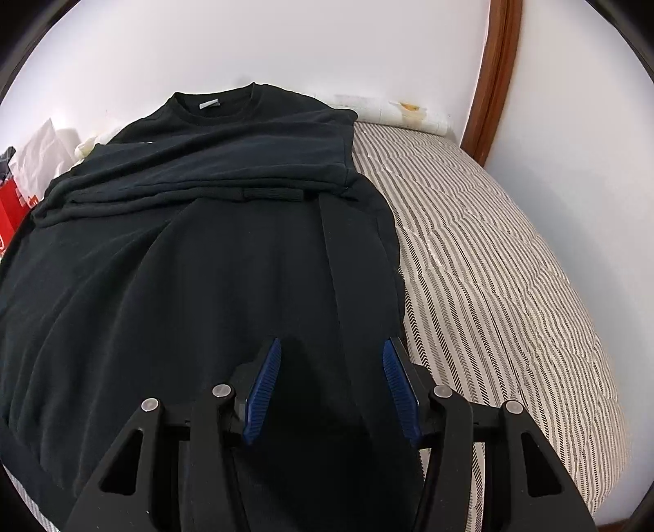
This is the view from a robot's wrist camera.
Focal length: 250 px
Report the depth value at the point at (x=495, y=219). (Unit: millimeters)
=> 246
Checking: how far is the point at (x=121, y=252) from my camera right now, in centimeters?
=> 13
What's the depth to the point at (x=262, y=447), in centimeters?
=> 9
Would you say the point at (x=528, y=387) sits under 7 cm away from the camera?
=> nope
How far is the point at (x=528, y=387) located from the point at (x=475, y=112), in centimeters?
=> 58
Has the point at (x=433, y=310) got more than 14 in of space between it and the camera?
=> nope
